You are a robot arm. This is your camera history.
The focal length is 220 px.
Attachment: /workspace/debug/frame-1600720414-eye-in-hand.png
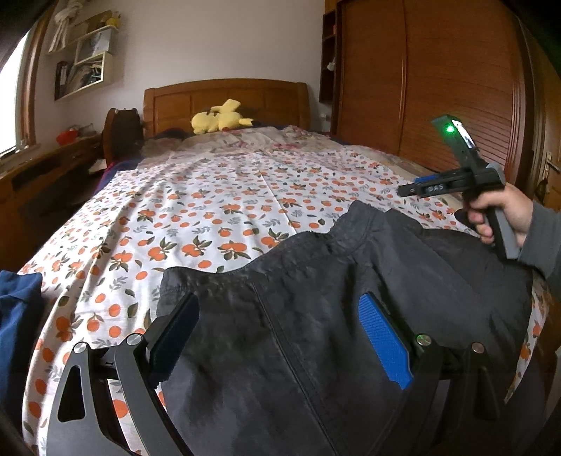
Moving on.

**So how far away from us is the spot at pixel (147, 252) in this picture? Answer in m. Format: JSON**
{"value_m": 0.325}

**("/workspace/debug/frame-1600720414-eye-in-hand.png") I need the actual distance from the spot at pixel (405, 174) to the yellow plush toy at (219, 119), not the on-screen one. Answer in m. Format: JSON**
{"value_m": 1.355}

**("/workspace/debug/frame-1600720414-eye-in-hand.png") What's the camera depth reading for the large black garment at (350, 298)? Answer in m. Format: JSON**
{"value_m": 0.228}

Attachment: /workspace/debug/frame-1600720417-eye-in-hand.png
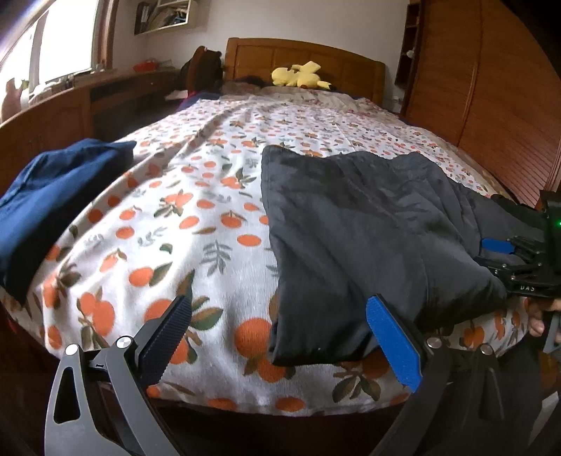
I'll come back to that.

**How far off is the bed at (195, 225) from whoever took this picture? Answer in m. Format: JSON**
{"value_m": 0.192}

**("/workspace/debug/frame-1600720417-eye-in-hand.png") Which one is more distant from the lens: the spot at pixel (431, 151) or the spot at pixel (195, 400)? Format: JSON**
{"value": "spot at pixel (431, 151)"}

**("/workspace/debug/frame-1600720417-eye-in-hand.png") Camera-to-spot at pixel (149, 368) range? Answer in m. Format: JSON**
{"value_m": 0.059}

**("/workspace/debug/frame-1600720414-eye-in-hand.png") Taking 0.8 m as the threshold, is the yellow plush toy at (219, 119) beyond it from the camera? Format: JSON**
{"value": true}

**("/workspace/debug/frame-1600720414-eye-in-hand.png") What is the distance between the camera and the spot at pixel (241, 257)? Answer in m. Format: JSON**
{"value_m": 0.332}

